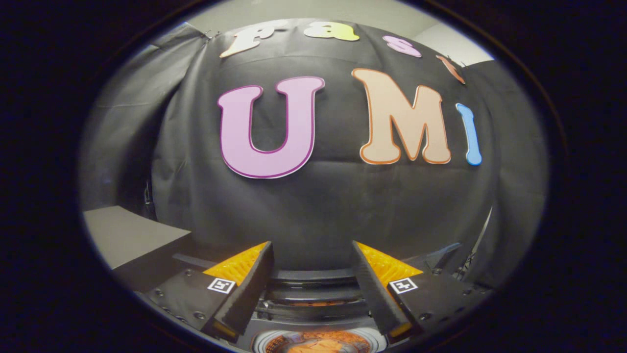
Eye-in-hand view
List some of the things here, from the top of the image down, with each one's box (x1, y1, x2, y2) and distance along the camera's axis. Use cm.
beige letter M: [352, 68, 451, 164], 31.6 cm
purple letter U: [218, 76, 324, 178], 36.1 cm

